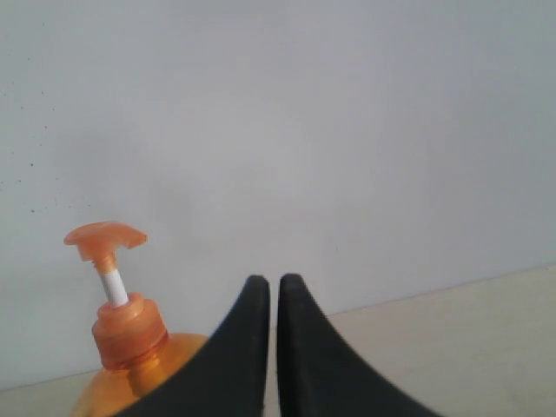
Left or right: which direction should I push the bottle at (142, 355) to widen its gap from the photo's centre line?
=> left
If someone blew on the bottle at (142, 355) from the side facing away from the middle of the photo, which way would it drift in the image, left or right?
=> right
